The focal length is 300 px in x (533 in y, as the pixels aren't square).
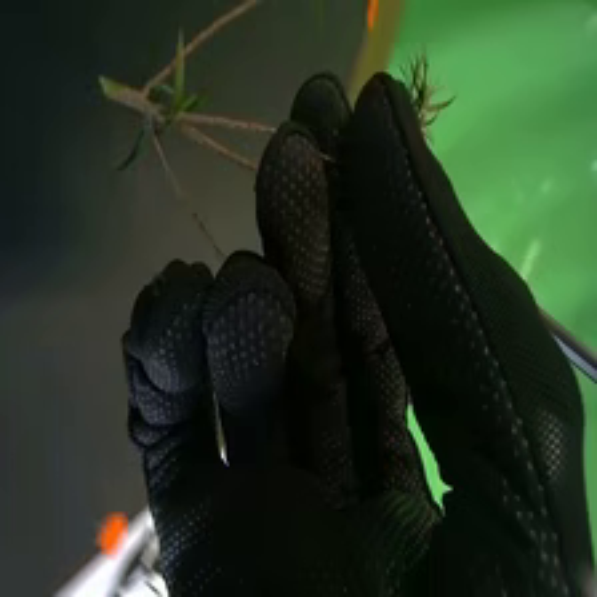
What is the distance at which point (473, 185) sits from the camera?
3.534ft

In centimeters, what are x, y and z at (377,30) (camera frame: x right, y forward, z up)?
(8.4, 33.1, 16.5)

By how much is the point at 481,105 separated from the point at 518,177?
190mm

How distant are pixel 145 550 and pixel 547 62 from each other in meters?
1.330

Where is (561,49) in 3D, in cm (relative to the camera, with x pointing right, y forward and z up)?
(85.1, 98.0, 45.6)

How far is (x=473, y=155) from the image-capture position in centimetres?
107.4

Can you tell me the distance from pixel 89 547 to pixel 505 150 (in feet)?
4.124

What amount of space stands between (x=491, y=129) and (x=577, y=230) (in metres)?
0.321

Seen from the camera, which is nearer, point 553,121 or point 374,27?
point 374,27

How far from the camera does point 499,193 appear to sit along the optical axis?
1049mm

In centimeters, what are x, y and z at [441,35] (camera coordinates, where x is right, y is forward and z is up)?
(51.3, 109.7, 53.8)

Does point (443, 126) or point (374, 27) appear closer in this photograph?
point (374, 27)

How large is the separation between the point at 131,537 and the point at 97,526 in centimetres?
2.7

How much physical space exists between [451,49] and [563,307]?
62.8cm

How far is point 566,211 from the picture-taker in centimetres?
98.6

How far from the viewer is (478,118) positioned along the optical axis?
1.065 metres

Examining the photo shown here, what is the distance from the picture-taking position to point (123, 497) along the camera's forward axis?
196 millimetres

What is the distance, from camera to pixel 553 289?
1.005 metres

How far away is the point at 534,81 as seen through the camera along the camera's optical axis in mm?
1008

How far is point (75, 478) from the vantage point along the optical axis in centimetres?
17.1
